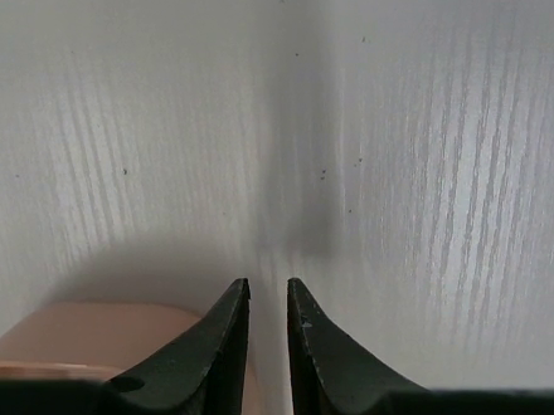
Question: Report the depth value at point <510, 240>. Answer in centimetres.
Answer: around 15.1cm

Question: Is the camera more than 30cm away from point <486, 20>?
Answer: no

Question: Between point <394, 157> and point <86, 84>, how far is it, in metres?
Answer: around 0.096m

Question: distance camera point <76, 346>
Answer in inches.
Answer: around 5.8in

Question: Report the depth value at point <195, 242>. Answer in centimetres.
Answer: around 16.5cm

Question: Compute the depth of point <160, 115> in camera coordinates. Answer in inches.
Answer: around 6.0in

